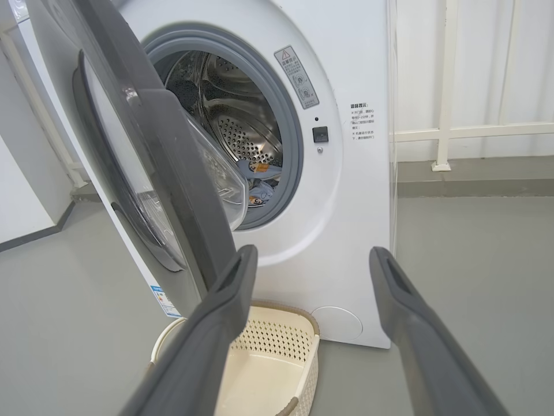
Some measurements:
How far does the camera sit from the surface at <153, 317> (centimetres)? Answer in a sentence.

I'd say 79.4 centimetres.

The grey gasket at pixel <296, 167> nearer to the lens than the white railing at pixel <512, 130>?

Yes.

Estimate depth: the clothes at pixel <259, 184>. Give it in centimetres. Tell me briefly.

About 65.0 centimetres.

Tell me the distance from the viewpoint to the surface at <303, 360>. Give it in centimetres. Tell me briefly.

Depth: 55.7 centimetres.

